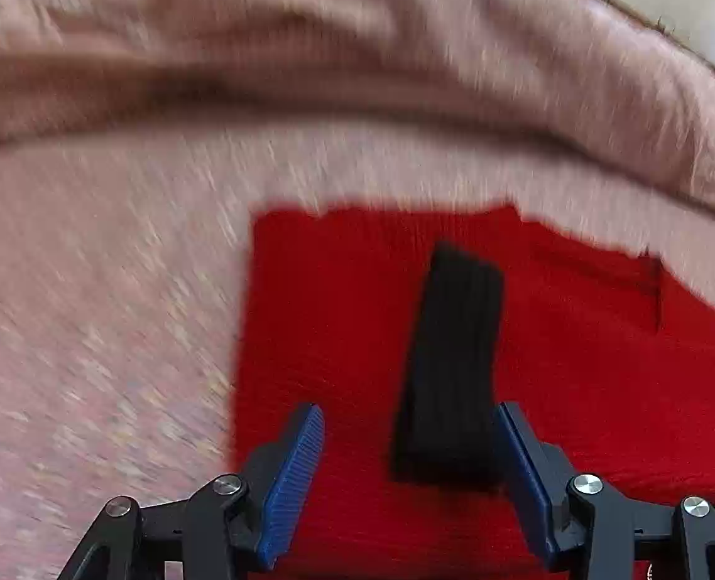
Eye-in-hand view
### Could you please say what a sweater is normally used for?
Keeping the upper body warm

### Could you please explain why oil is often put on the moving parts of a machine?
Oil reduces friction and wear between the parts so they move smoothly.

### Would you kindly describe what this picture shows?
A two-fingered gripper with blue pads reaches toward red fabric with a dark ribbed band, lying on a pale pinkish cloth surface.

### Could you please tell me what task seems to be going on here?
A gripper seems to be handling or folding a piece of clothing.

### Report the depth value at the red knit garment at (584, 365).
around 172 millimeters

